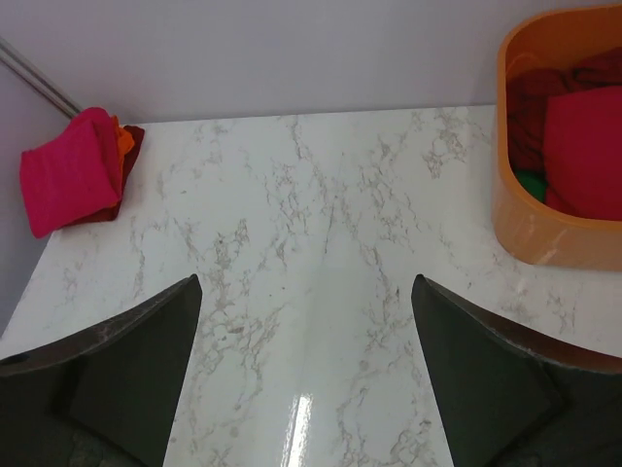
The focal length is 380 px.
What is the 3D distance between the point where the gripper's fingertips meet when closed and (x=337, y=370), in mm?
382

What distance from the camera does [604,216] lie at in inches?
15.38

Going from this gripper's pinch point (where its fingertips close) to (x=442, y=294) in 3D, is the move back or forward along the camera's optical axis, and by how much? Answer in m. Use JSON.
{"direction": "back", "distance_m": 0.028}

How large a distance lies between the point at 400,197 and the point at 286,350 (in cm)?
28.1

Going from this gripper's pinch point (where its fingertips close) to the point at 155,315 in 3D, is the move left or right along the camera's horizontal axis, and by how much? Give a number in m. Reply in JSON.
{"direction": "left", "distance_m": 0.042}

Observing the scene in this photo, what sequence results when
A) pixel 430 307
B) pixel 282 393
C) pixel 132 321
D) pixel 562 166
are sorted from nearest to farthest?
pixel 132 321, pixel 430 307, pixel 562 166, pixel 282 393

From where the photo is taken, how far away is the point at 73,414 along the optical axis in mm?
71

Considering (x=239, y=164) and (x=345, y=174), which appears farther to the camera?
(x=239, y=164)

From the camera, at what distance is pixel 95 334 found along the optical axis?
0.092m

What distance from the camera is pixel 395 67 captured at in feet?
1.870

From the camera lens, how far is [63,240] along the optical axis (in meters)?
0.750

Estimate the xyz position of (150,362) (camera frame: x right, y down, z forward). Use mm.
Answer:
(-44, 35, 104)

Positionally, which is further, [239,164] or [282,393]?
[239,164]

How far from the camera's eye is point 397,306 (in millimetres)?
508

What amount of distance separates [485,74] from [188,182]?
531 millimetres

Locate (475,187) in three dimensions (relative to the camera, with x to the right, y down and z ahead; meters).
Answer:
(0.240, -0.068, 0.546)

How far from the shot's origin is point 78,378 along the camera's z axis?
72mm

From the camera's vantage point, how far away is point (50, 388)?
0.212 feet

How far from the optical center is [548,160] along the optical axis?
43.6 cm

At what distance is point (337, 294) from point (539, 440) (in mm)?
473

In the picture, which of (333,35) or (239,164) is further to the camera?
(239,164)

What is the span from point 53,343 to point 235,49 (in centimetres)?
60.7

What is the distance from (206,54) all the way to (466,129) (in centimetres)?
43.6

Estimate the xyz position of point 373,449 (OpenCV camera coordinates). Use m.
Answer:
(0.076, 0.255, 0.446)

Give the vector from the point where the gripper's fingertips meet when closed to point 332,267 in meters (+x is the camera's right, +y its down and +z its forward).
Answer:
(0.037, 0.027, 0.410)

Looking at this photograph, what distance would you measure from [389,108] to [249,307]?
40.6 centimetres

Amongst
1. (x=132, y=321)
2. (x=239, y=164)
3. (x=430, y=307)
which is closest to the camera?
(x=132, y=321)
